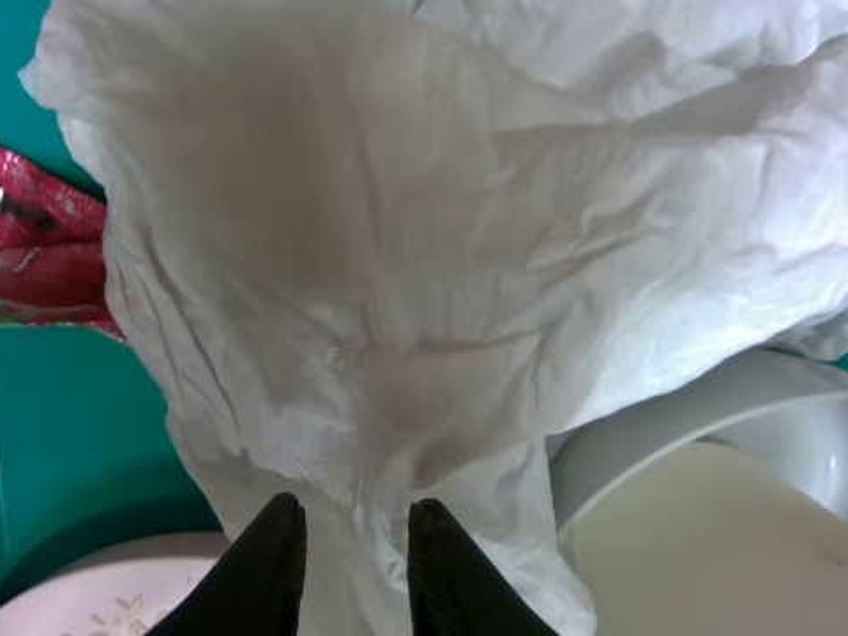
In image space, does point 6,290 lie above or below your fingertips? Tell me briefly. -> Point 6,290 appears above the fingertips in the image.
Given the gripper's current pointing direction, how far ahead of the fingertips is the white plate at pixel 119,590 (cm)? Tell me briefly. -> About 5.3 centimeters.
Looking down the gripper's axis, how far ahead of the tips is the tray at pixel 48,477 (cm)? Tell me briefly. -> I'd say 6.1 centimeters.
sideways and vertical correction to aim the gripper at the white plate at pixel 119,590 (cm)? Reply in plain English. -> 7.5 centimeters to the left and 8.4 centimeters down in the tool frame.
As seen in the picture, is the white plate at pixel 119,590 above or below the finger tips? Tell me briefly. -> The white plate at pixel 119,590 appears below the finger tips in the picture.
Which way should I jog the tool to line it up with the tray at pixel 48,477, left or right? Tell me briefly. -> Looks like left.
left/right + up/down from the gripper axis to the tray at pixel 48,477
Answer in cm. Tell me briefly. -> Shift 9.2 centimeters to the left and 4.5 centimeters down.
